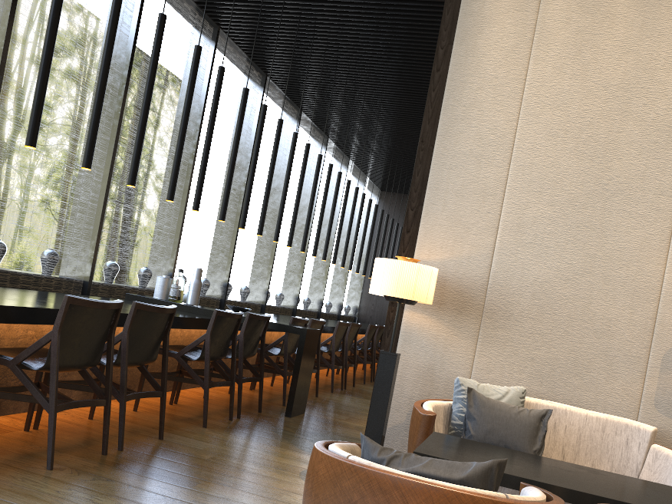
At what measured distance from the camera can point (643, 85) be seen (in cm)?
401

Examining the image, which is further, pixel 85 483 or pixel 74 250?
pixel 74 250

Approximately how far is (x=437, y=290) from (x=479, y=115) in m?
1.11

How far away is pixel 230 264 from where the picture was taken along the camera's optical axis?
30.8 feet

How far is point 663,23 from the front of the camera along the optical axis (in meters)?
4.03

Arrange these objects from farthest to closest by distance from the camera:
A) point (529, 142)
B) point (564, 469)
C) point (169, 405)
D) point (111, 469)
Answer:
point (169, 405) → point (529, 142) → point (111, 469) → point (564, 469)

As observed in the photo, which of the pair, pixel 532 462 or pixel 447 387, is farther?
pixel 447 387

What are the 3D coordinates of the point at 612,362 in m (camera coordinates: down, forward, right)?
(0.64, 3.86, 1.59)

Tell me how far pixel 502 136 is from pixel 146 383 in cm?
335

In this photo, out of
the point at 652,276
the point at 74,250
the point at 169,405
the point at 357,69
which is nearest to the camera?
the point at 652,276

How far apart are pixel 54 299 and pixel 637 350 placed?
144 inches

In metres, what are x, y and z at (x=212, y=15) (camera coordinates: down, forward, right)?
(-2.65, 7.90, -1.39)

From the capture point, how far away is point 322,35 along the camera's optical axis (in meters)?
7.84

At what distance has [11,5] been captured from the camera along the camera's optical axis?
17.1ft

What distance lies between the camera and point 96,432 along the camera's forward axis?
3.99 m

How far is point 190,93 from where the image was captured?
554 centimetres

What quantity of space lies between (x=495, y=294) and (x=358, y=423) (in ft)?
7.88

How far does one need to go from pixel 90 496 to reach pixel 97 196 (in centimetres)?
418

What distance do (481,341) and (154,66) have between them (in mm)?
3028

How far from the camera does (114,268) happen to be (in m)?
6.97

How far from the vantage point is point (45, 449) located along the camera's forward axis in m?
3.45

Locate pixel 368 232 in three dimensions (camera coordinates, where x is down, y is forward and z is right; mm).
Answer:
(-457, 16537, 792)

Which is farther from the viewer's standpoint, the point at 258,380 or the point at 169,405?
the point at 258,380
